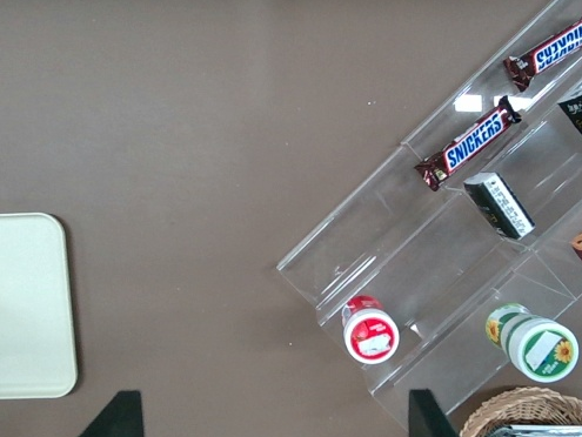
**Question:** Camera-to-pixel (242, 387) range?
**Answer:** 629 mm.

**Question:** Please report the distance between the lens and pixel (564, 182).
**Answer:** 582 mm.

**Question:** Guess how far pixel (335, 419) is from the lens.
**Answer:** 626 mm.

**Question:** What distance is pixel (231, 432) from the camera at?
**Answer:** 635 mm.

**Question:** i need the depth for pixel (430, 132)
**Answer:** 592 mm.

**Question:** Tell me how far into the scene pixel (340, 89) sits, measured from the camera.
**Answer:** 597 mm.

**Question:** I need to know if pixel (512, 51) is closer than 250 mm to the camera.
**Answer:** No.

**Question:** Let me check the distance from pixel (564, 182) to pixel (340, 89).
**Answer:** 307 mm.

